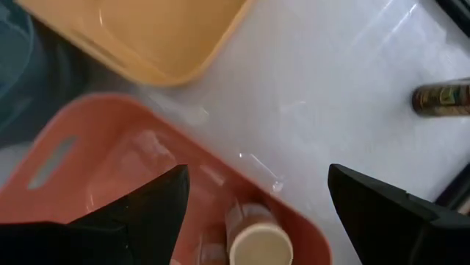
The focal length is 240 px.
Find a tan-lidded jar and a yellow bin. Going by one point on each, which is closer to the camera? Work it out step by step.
Tan-lidded jar: at (258, 241), depth ≈ 22.3 cm
Yellow bin: at (157, 39), depth ≈ 31.2 cm
Compare the depths: 22.3 < 31.2
Closer: tan-lidded jar
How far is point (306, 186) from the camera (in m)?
0.337
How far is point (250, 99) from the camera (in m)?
0.327
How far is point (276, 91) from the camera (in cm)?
33.0
